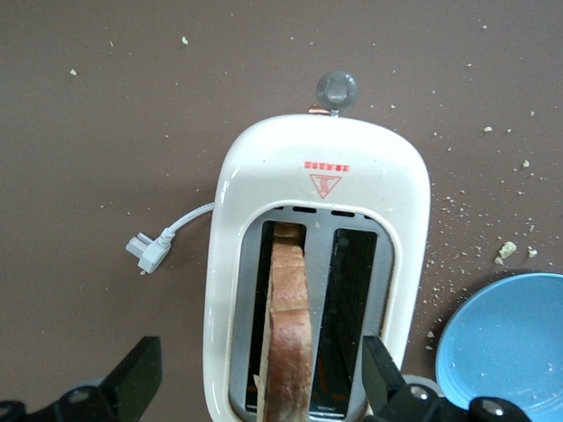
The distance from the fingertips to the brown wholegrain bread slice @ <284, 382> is 0.031 m.
